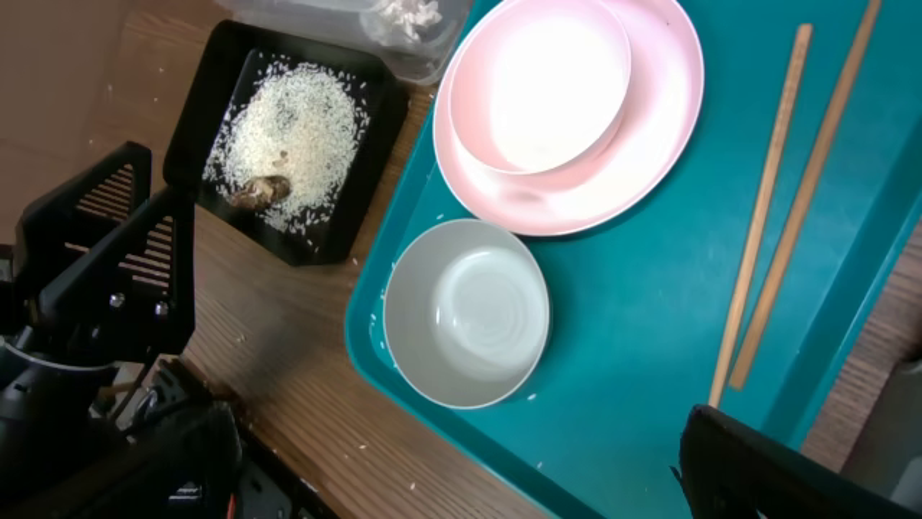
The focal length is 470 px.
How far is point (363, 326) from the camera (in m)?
0.388
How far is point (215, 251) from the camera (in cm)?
51.2
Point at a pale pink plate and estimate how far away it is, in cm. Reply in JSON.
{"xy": [552, 203], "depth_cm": 31.6}
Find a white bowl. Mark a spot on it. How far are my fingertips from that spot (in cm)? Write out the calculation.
Where the fingertips would meet: pixel (455, 429), depth ~ 9.5 cm
White bowl: pixel (466, 297), depth ~ 34.7 cm
Forward = object depth - fingertip depth = 34.7 - 9.5 = 25.2 cm
Right of the fingertips ~ 0.7 cm
Down from the fingertips ~ -0.5 cm
Total distance = sqrt(forward**2 + right**2 + down**2) = sqrt(25.2**2 + 0.7**2 + (-0.5)**2) = 25.2 cm
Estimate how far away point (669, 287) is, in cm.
28.3
